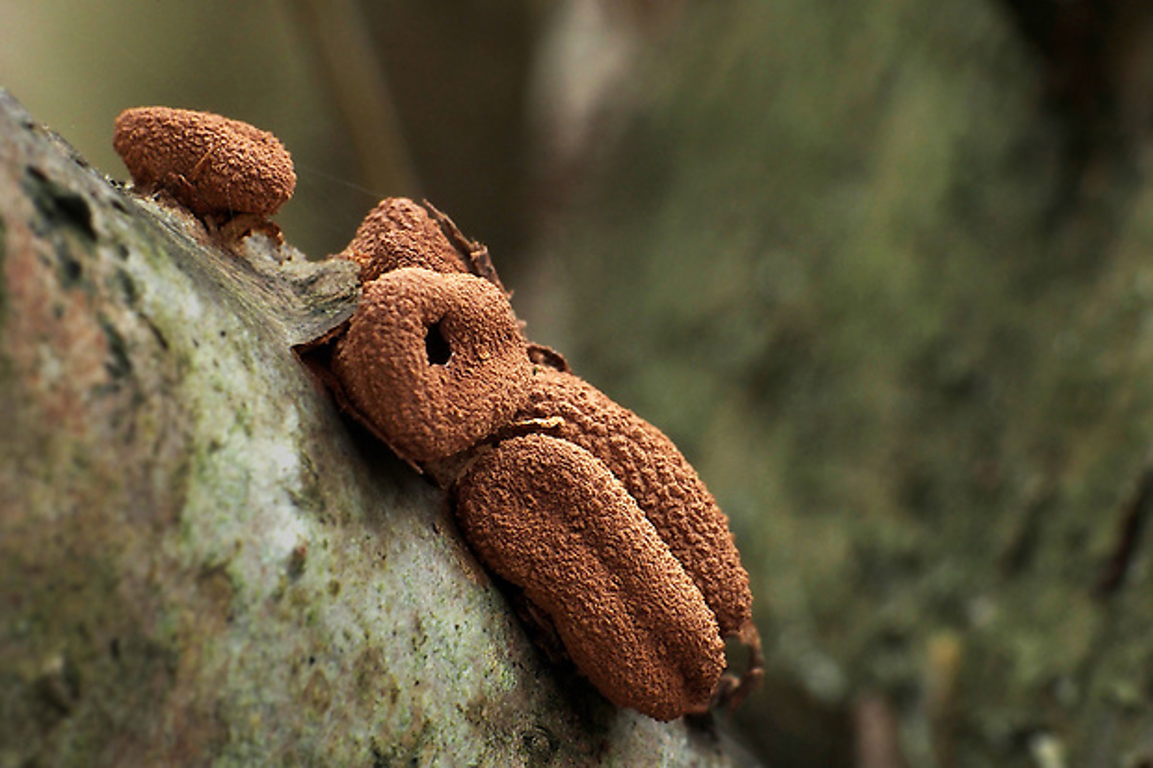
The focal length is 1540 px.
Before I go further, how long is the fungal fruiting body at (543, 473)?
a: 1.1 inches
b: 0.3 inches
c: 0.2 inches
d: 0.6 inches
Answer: a
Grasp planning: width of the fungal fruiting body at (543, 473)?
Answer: 0.4 inches
